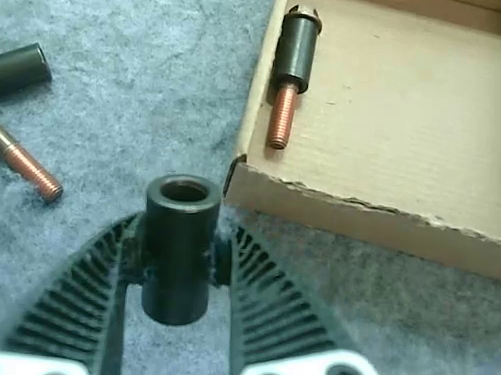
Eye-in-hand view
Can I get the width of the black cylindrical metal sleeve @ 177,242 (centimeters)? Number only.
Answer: 1.9
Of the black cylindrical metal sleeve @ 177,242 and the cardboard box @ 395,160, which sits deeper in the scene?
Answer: cardboard box
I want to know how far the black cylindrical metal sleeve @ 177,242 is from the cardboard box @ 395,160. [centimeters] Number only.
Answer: 14.0
